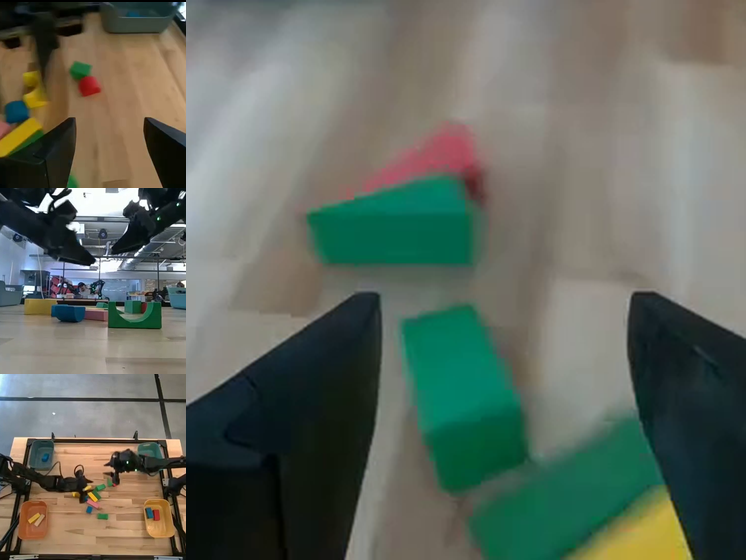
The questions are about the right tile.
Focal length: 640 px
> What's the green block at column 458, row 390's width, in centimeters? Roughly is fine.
roughly 3 centimeters
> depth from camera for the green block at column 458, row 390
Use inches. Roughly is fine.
roughly 8 inches
